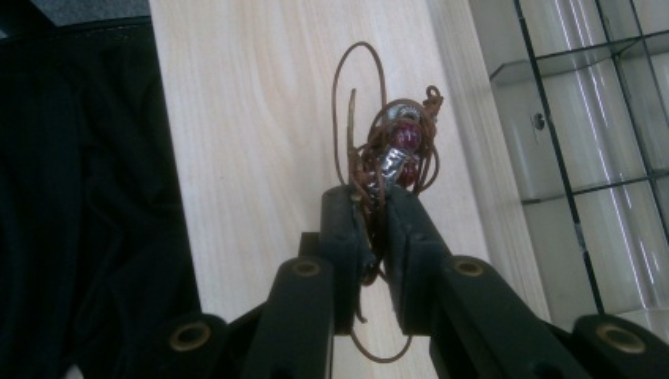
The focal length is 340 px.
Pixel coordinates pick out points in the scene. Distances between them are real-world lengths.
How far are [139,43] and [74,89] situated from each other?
6.7 cm

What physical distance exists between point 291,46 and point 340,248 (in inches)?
5.18

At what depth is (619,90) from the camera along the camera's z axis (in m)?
0.166

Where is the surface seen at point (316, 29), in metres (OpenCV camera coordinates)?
(-0.009, -0.081, 0.174)

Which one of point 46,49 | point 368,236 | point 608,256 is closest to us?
point 368,236

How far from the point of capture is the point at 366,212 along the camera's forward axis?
9.7 centimetres

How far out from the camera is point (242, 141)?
0.170 meters

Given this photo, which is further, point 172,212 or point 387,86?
point 172,212

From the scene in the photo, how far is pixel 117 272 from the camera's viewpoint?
0.248 metres

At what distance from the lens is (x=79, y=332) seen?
0.247m

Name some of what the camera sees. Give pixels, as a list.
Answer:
- necklace (390,150)

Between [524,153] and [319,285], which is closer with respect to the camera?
[319,285]

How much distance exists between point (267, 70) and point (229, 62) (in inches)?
0.79

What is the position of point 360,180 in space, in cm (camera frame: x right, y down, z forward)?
(0.8, -0.2, 9.8)

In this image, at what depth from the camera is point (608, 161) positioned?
6.43 inches

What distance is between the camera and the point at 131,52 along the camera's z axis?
292 mm

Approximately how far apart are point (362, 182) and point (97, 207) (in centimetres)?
24.5

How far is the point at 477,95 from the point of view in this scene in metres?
0.169
